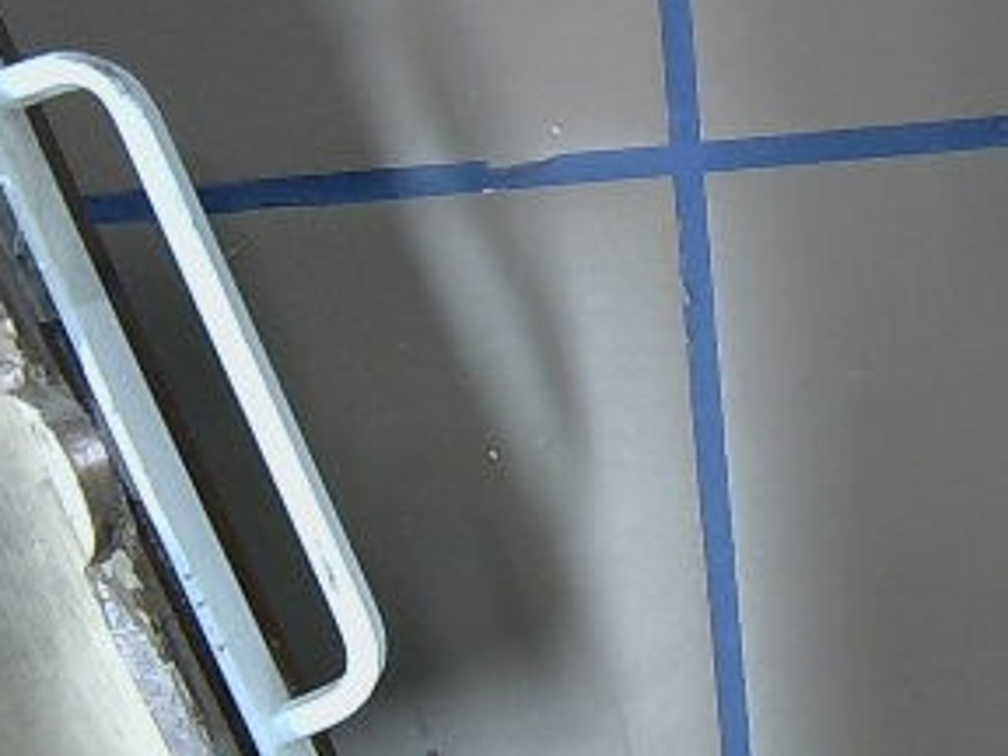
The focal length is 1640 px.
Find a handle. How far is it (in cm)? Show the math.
Pixel: (1, 92)
Opposite edges: (39, 59), (332, 722)
Size in pixels = √((332 - 39)² + (722 - 59)²) = 725 px
True size ≈ 16.7 cm
Depth = focal length × true size / size in pixels = 1640 × 16.7 / 725 = 37.8 cm
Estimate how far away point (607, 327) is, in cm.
52.4
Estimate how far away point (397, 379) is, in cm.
52.6
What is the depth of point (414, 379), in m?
0.526
